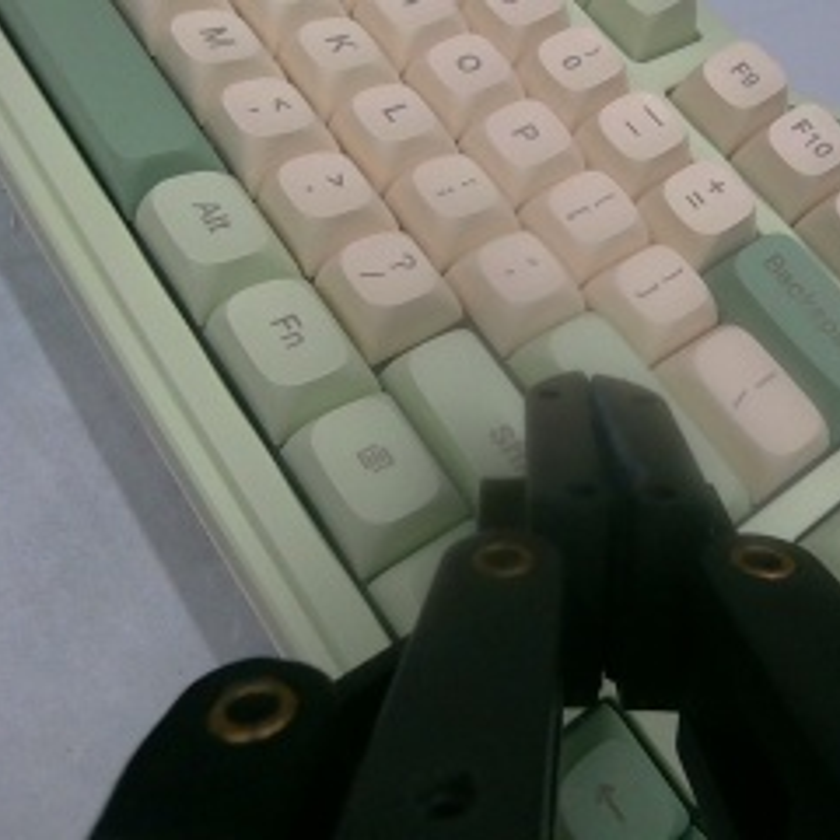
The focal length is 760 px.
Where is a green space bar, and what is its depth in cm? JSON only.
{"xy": [145, 145], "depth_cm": 11.9}
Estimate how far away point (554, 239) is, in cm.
13.0
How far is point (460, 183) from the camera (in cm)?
12.7
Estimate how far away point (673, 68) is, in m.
0.16
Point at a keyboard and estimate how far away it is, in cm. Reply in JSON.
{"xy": [390, 204], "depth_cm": 12.8}
